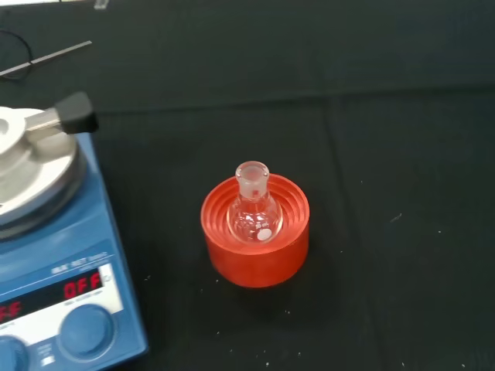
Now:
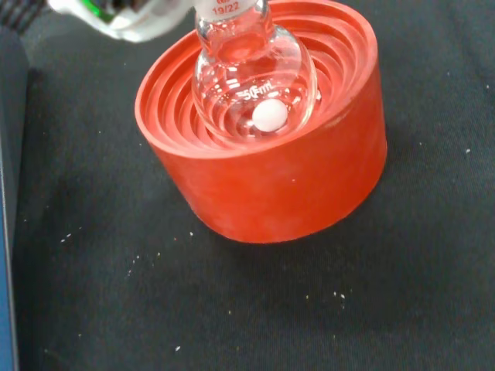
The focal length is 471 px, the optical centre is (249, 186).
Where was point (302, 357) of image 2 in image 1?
[272, 336]
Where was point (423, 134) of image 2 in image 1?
[324, 240]
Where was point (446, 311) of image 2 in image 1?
[327, 319]
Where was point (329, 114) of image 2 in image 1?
[290, 241]
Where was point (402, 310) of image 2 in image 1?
[311, 319]
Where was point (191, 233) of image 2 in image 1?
[217, 280]
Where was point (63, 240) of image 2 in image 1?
[146, 279]
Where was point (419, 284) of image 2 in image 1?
[318, 309]
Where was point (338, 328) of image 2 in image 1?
[286, 325]
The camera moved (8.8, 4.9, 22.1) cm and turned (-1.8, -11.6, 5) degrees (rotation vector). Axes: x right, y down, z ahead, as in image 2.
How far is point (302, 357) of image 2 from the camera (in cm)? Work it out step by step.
In image 1: (272, 336)
Lens distortion: small
With the camera's turn undone = (272, 336) rotated by (1.8, 11.6, -5) degrees = (382, 318)
Shift in x = 382 - 302 = 80 px
Pixels from centre = 382 - 249 = 133 px
Depth = (focal length * move right - pixels from centre * move ahead) / shift = (471 * 8.8 - 133 * 22.1) / 80 = (4144.8 - 2939.3) / 80 = 1205.5 / 80 = 15.1 cm
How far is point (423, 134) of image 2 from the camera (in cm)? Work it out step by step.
In image 1: (324, 240)
Lens distortion: small
With the camera's turn undone = (324, 240) rotated by (1.8, 11.6, -5) degrees = (430, 216)
Shift in y = 216 - 134 = 82 px
Pixels from centre = 216 - 186 = 30 px
Depth = (focal length * move down - pixels from centre * move ahead) / shift = (471 * 4.9 - 30 * 22.1) / 82 = (2307.9 - 663) / 82 = 1644.9 / 82 = 20.1 cm
